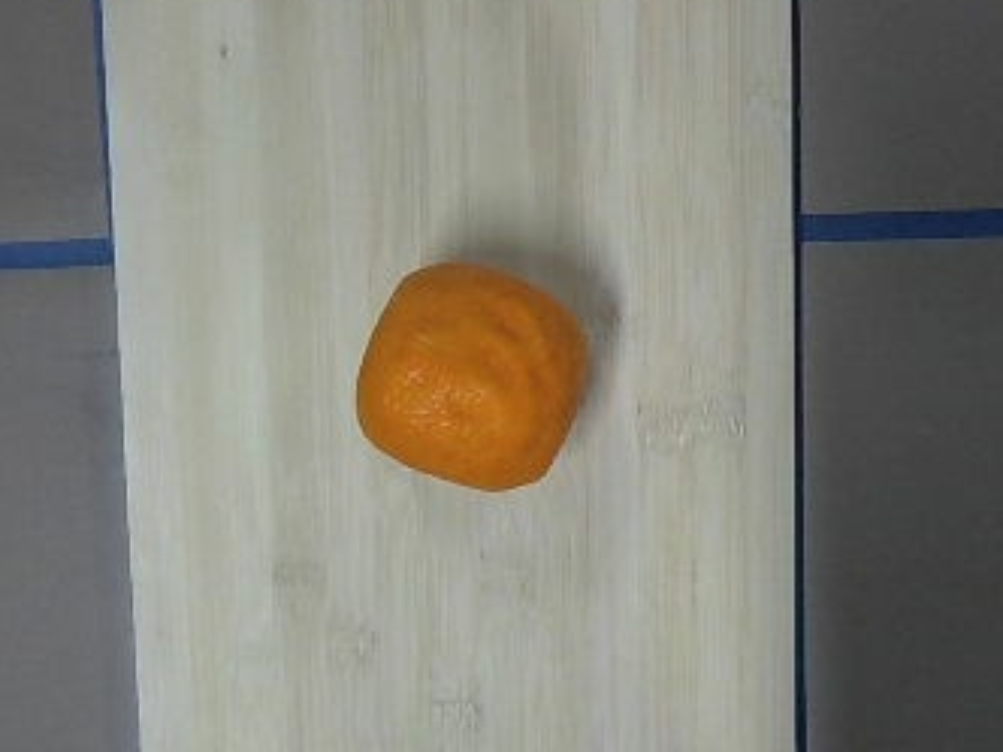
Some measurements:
Let me know whether the orange at x=472, y=376 exceeds 1 inch in width.
yes
